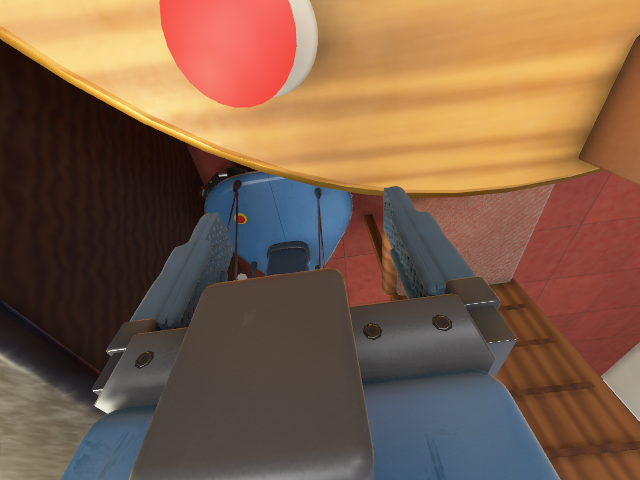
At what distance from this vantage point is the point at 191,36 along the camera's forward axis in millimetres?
85

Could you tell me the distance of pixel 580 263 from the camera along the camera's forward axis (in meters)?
1.639

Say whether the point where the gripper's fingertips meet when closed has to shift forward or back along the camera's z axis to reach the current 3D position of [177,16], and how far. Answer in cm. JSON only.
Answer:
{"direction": "back", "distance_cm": 7.5}

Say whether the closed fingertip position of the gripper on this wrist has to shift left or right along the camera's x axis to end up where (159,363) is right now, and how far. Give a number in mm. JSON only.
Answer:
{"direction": "left", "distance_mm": 32}

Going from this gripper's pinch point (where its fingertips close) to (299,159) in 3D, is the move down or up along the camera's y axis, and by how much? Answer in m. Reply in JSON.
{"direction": "up", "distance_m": 0.087}

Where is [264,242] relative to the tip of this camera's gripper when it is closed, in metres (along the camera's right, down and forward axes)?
(-0.218, 0.022, 0.911)

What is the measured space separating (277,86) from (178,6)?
1.41 inches

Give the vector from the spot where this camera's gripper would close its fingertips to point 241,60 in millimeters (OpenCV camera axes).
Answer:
(-17, -49, -69)

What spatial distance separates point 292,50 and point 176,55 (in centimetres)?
4.0

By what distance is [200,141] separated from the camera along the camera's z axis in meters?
0.310

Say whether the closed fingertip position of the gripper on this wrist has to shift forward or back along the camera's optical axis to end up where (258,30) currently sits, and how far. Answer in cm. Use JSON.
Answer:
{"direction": "back", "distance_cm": 7.3}

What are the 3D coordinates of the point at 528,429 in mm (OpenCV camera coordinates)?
(39, 35, 48)

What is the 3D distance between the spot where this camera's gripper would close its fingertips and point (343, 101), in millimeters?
192

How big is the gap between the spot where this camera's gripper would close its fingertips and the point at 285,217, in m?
0.855

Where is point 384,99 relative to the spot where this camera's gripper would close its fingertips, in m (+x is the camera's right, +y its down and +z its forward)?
(0.080, -0.142, 0.128)

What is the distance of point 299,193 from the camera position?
0.942 metres

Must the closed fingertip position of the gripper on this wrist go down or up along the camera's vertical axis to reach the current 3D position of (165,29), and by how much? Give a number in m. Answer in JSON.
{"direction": "up", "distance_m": 0.057}

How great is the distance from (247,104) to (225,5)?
0.028m

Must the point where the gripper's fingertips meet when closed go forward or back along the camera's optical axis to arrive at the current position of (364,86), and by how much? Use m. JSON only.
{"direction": "forward", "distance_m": 0.119}

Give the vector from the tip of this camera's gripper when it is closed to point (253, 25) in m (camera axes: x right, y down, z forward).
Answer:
(-0.012, -0.056, -0.074)
